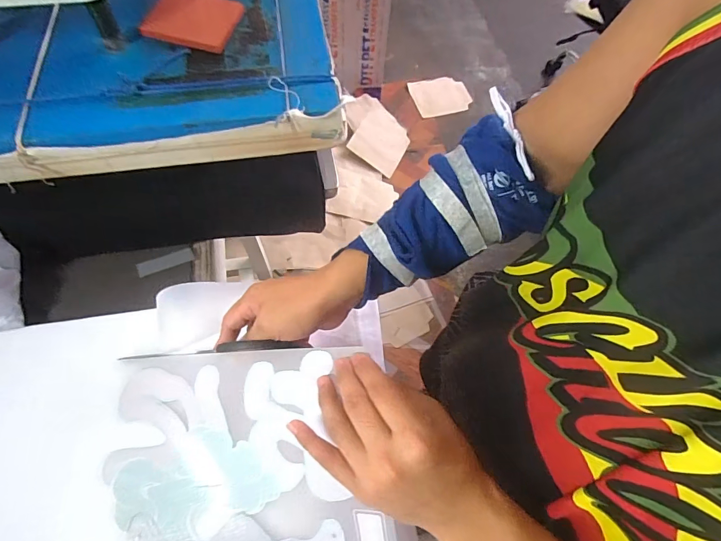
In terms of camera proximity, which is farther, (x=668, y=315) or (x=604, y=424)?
(x=604, y=424)

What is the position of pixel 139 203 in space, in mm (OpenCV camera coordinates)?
(-291, -86, 543)

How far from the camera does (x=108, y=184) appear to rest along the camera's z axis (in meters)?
0.52

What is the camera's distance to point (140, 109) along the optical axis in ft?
1.37

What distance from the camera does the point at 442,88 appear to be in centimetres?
204.7

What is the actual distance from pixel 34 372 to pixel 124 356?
0.316 feet

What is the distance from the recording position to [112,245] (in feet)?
1.85

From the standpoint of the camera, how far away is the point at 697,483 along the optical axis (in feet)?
0.54

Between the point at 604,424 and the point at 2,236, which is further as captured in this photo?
the point at 2,236

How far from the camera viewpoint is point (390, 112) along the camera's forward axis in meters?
1.89

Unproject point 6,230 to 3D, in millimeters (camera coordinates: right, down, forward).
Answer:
(-440, -48, 512)

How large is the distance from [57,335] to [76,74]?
0.27 meters

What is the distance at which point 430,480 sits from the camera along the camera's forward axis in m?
0.24

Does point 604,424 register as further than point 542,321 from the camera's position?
No

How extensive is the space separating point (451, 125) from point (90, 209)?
172.3cm

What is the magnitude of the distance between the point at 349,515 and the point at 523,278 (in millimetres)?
236

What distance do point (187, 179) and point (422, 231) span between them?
35.5 centimetres

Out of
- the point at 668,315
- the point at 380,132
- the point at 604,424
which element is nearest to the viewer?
the point at 668,315

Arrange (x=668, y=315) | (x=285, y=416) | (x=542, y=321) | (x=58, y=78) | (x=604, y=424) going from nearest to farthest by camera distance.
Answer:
(x=668, y=315) < (x=604, y=424) < (x=542, y=321) < (x=285, y=416) < (x=58, y=78)

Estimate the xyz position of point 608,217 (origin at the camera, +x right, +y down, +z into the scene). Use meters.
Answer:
(0.126, -0.026, 0.204)

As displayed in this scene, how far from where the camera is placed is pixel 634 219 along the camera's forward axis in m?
0.19

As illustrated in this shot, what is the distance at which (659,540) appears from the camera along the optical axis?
178 millimetres

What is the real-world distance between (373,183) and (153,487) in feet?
4.83
